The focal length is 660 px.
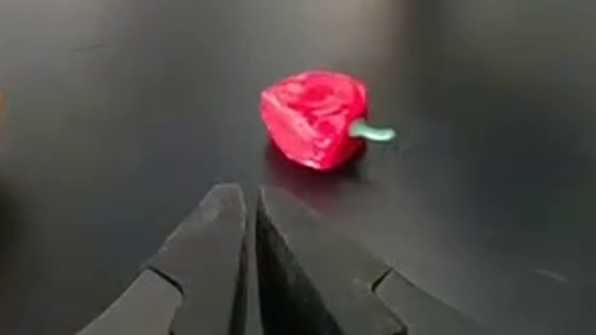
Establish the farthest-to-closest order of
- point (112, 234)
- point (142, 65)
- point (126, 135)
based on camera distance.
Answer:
point (142, 65)
point (126, 135)
point (112, 234)

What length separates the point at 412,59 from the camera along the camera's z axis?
0.262 m

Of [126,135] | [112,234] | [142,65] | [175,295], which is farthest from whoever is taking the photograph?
[142,65]

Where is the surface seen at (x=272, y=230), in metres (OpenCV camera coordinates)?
(-0.004, 0.008, 0.089)

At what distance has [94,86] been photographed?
25.6 centimetres

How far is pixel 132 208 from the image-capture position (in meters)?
0.212

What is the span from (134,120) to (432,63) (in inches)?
4.56

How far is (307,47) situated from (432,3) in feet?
0.200

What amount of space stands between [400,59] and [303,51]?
0.038 m

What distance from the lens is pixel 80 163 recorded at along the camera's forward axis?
0.226 metres

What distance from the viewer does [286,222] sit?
0.090m

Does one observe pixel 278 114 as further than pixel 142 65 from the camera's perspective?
No

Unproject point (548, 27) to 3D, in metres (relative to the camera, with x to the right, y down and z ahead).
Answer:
(0.098, -0.056, 0.275)

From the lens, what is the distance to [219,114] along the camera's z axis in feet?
0.797

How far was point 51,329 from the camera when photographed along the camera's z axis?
0.182 metres

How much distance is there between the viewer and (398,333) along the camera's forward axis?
0.064 meters

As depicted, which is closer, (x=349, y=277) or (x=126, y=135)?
(x=349, y=277)

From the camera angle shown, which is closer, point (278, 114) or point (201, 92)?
point (278, 114)

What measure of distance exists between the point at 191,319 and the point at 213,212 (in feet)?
0.096

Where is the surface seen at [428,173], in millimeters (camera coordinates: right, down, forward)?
(41, 1, 222)

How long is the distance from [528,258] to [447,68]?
0.086 metres

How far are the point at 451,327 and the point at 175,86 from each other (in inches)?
8.01

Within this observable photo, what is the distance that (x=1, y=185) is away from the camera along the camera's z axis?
219 millimetres
